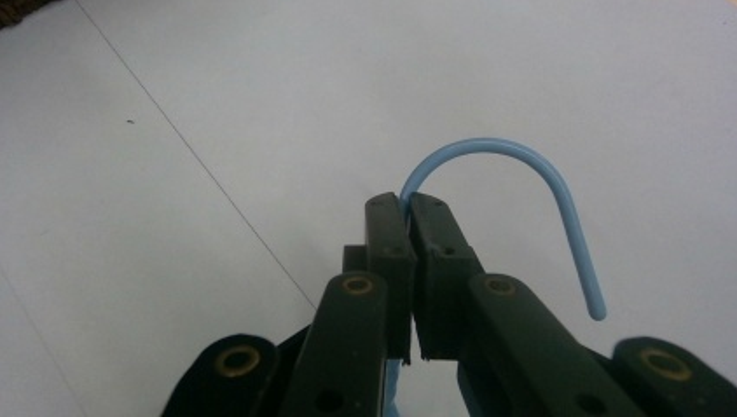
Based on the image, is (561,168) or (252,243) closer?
(252,243)

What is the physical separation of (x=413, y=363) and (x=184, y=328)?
95 mm

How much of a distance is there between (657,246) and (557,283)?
55 millimetres

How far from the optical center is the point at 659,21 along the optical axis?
0.220 m

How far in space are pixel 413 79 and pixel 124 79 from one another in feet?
0.474

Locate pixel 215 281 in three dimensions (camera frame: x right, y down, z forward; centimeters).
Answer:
(-6.5, 3.1, 16.1)

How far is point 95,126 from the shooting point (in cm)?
17.8

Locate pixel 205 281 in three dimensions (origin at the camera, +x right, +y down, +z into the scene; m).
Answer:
(-0.070, 0.031, 0.161)

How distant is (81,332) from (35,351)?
1.7cm

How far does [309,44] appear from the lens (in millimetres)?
199

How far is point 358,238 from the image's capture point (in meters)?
0.170

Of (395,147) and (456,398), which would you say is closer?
(456,398)

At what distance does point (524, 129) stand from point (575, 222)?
52 millimetres

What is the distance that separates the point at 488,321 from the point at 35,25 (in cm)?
25.5

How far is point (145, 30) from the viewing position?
0.195 metres

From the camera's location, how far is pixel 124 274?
0.159m

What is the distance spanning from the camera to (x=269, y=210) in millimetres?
172

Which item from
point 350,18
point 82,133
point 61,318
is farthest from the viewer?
point 350,18

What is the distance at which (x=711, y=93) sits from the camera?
0.680ft

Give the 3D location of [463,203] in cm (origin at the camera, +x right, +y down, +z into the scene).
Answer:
(4.5, -0.2, 17.9)

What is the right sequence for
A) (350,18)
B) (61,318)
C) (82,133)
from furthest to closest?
(350,18)
(82,133)
(61,318)

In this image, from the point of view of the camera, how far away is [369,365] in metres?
0.052

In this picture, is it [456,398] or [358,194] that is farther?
[358,194]
